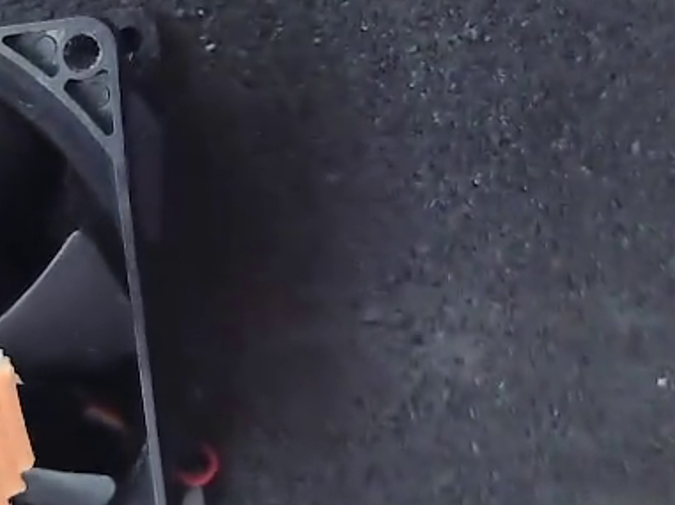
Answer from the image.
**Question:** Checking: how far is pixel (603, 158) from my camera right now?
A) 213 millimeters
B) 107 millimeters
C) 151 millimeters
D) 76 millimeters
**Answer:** C

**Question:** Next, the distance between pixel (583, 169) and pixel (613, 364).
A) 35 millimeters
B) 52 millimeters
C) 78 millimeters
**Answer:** A

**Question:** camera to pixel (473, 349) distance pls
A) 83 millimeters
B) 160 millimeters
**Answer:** B

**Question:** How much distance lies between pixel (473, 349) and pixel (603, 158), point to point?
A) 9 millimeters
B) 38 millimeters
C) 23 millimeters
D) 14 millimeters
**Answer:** B

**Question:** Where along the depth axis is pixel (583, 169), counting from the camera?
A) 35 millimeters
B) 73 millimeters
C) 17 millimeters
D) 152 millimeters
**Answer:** D

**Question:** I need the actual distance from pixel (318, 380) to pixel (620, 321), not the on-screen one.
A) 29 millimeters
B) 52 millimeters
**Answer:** B

